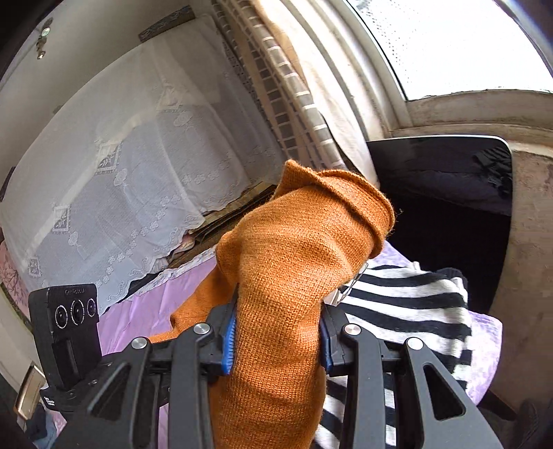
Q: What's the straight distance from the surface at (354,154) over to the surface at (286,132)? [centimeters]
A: 28 centimeters
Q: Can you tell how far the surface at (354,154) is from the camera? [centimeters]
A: 47 centimeters
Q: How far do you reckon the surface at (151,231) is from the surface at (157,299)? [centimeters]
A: 32 centimeters
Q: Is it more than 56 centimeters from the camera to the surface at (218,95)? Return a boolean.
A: True
